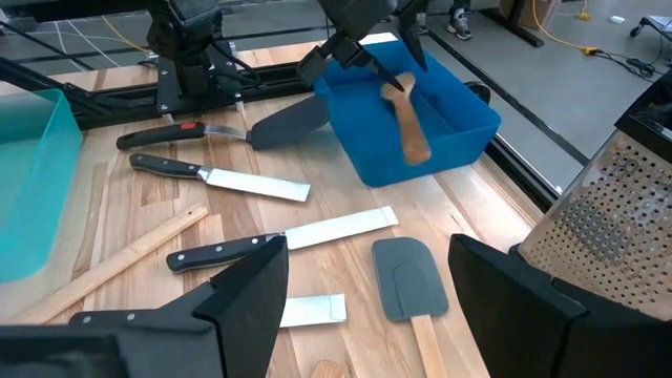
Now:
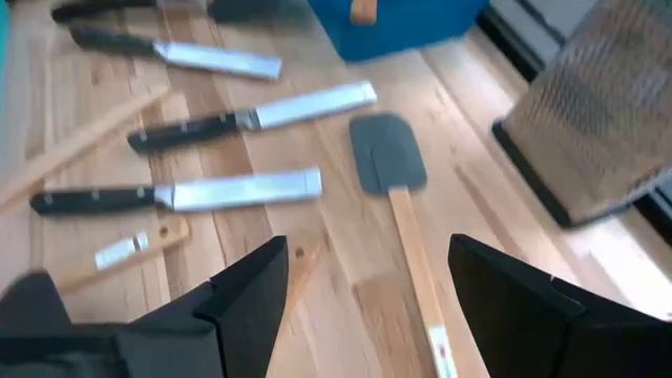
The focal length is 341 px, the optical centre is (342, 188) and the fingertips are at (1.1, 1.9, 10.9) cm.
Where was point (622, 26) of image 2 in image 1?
[625, 161]
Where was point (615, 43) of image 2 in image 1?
[620, 175]
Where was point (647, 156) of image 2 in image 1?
out of view
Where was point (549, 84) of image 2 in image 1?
[563, 212]
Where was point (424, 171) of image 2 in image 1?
[445, 297]
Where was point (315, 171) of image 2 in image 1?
[340, 296]
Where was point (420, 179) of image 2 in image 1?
[442, 305]
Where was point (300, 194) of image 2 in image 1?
[325, 320]
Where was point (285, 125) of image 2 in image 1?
[312, 247]
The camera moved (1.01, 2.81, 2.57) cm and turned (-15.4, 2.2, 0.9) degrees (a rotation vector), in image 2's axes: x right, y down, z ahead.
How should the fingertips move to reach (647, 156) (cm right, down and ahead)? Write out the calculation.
Match in image 1: out of view, so can't triangulate
Depth ~ 22.8 cm
Right of the camera ~ 20.6 cm
Down from the camera ~ -2.1 cm
Offset = (right, down, depth) - fingertips = (20.6, -2.1, 22.8) - (1.1, 1.9, 10.9) = (19.5, -4.0, 11.9) cm
Is that point where the fingertips would close? no
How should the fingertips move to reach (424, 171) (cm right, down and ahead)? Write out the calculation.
Match in image 1: (445, 297)
Lens distortion: small
Without the rotation = (445, 297) rotated by (15.4, -2.2, -0.9) degrees = (427, 200)
Parallax in y = 200 - 171 = 29 px
Pixels from centre = 200 - 188 = 12 px
Depth = (focal length * move down - pixels from centre * move ahead) / parallax = (341 * 2.81 - 12 * 2.57) / 29 = (958.21 - 30.84) / 29 = 927.37 / 29 = 32.0 cm
Right of the camera = (x - centre x) * depth / focal length = (424 - 342) * 32.0 / 341 = 7.7 cm
Down from the camera = (y - centre y) * depth / focal length = (171 - 188) * 32.0 / 341 = -1.6 cm
Offset = (right, down, depth) - fingertips = (7.7, -1.6, 32.0) - (1.1, 1.9, 10.9) = (6.6, -3.5, 21.1) cm
Is that point where the fingertips would close? no
